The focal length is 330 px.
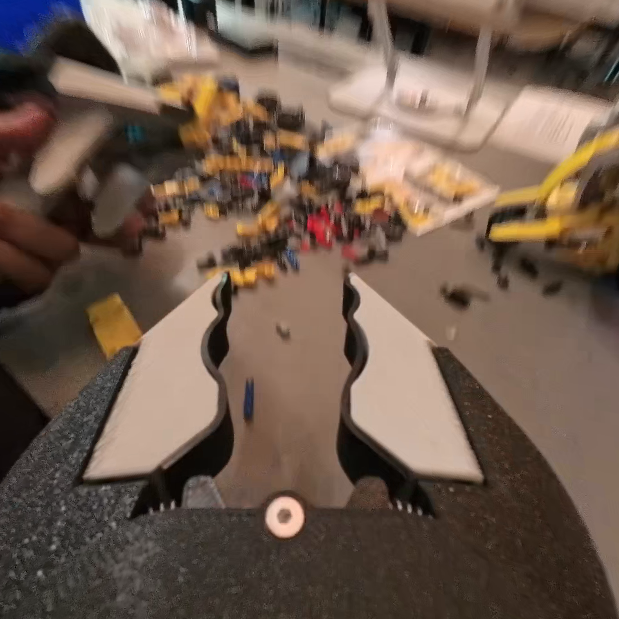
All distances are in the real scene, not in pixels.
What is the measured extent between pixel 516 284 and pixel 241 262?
0.23m

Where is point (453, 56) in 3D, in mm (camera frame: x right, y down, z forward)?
(1317, -2367, 3133)

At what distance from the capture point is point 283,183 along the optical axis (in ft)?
1.10

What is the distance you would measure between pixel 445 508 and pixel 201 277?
232 millimetres

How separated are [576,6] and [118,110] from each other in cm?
37.8

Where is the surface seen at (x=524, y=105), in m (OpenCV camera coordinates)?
(0.325, -0.313, 0.522)

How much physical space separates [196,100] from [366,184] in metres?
0.26

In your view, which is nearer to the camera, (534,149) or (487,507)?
(487,507)

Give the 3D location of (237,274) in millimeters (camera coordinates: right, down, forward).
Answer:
(-58, -28, 254)

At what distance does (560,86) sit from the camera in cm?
279.9

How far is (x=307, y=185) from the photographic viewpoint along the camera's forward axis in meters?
0.34

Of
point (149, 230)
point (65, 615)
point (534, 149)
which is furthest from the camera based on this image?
point (534, 149)

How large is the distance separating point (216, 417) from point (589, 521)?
21.6 centimetres

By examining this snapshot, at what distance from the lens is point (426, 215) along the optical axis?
1.083 feet

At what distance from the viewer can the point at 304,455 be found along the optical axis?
184mm

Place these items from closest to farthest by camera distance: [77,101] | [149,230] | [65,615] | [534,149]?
[65,615], [77,101], [149,230], [534,149]

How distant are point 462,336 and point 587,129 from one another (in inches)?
7.21

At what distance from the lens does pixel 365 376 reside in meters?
0.08

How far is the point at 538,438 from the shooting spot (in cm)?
20.5

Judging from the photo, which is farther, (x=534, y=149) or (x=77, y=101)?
(x=534, y=149)

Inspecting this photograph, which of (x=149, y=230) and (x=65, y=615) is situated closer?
(x=65, y=615)

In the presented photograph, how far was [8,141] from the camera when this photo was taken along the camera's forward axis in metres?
0.14

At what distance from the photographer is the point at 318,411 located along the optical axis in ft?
0.66
